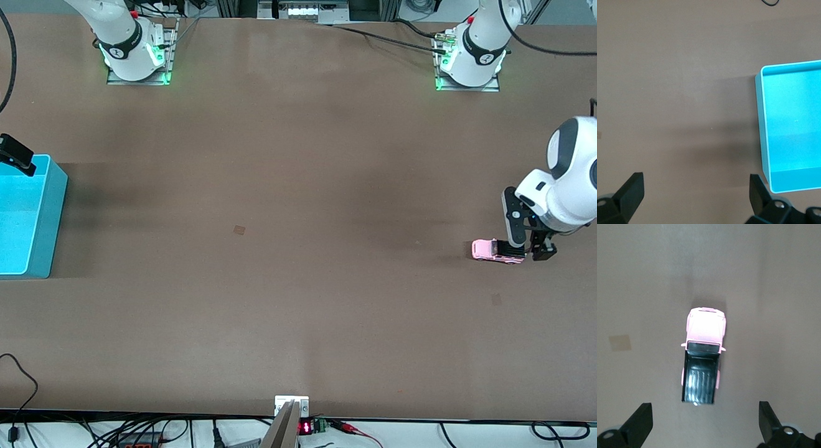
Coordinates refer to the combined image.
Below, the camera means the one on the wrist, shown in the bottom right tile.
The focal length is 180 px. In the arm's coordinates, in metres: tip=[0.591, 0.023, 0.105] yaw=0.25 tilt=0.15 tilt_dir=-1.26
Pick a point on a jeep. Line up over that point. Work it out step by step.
Jeep: pixel (703, 360)
Spot straight below the gripper: (709, 374)
Gap right in the image ≈ -0.006 m
Gap up in the image ≈ 0.019 m
Image right, in the arm's axes = (cos(yaw), sin(yaw)) = (cos(0.25), sin(0.25)) = (0.969, 0.247)
Image up, in the arm's axes = (-sin(yaw), cos(yaw)) = (-0.247, 0.969)
Move = gap right × image right + gap up × image up = -0.006 × (0.969, 0.247) + 0.019 × (-0.247, 0.969) = (-0.011, 0.017) m
Goal = tip + move = (0.591, 0.023) + (-0.011, 0.017) = (0.580, 0.040) m
Distance to move = √((-0.011)² + 0.017²) = 0.02025 m
Lined up already (within 0.02 m)? 0.02025 ≥ 0.02, so no
